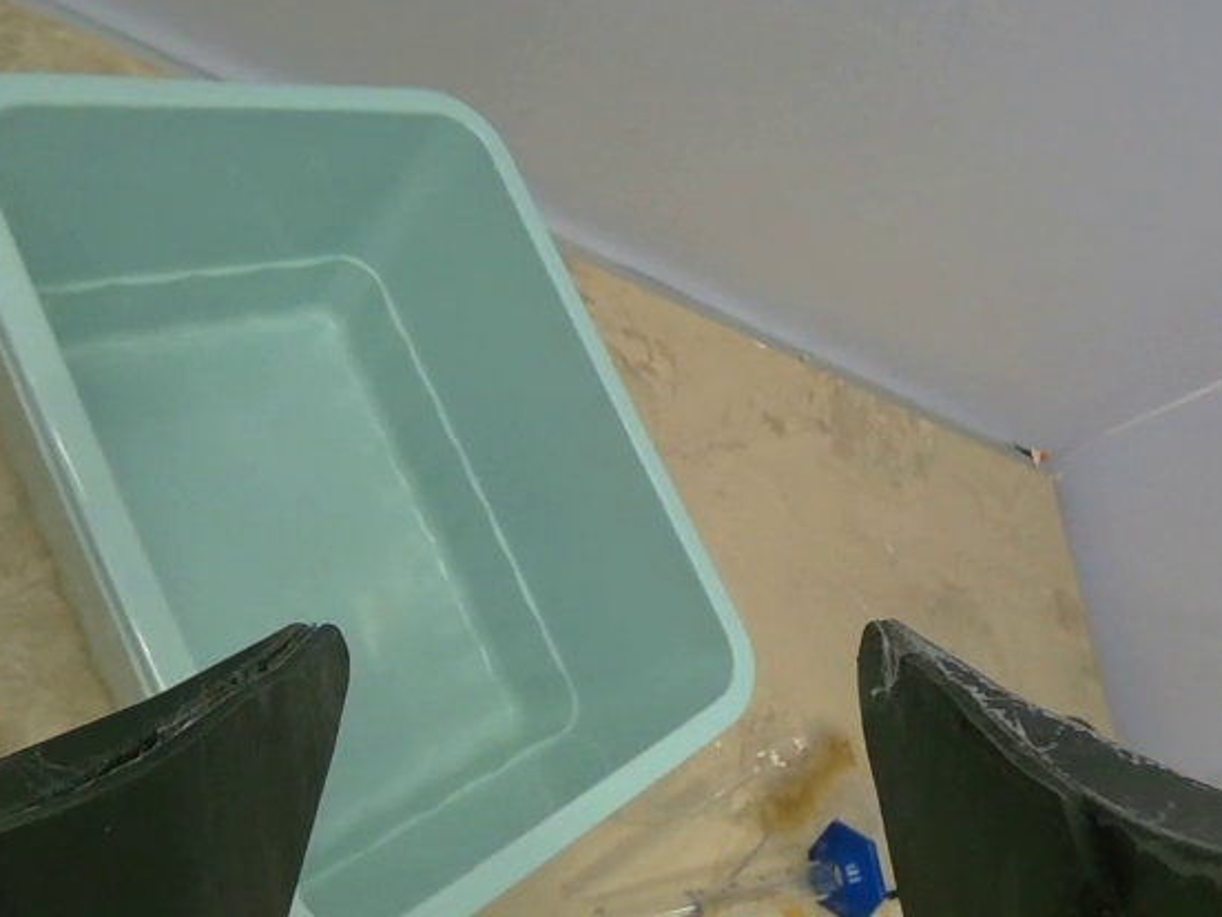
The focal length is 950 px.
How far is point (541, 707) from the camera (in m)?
0.471
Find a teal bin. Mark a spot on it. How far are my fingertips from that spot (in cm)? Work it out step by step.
Where the fingertips would meet: pixel (597, 644), depth ≈ 14.8 cm
Teal bin: pixel (324, 430), depth ≈ 47.0 cm
Forward = object depth - fingertip depth = 47.0 - 14.8 = 32.2 cm
Right of the fingertips ≈ -15.2 cm
Down from the fingertips ≈ -5.1 cm
Straight-line distance = √(forward² + right² + down²) = √(32.2² + (-15.2)² + (-5.1)²) = 36.0 cm
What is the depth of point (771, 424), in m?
0.705
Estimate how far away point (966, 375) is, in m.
0.838
